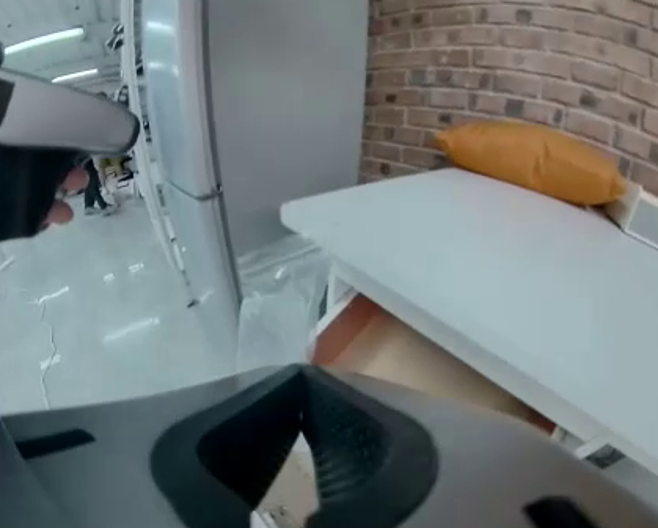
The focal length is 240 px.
What's the depth to pixel (245, 179)?
Options: 0.50 metres | 1.09 metres
-> 0.50 metres
What's the depth to pixel (269, 36)?
Options: 0.37 metres | 0.21 metres | 0.65 metres | 1.16 metres
-> 0.37 metres
What's the depth to pixel (445, 77)?
Options: 0.52 metres | 0.93 metres
-> 0.52 metres
What's the depth to pixel (107, 263)?
Options: 1.48 metres | 0.44 metres | 0.81 metres
-> 1.48 metres
What's the depth to pixel (200, 198)?
Options: 0.18 metres | 0.68 metres | 0.28 metres | 0.43 metres
-> 0.43 metres
What's the depth to pixel (129, 197)?
Options: 13.42 metres | 7.63 metres | 4.33 metres | 2.46 metres
-> 2.46 metres
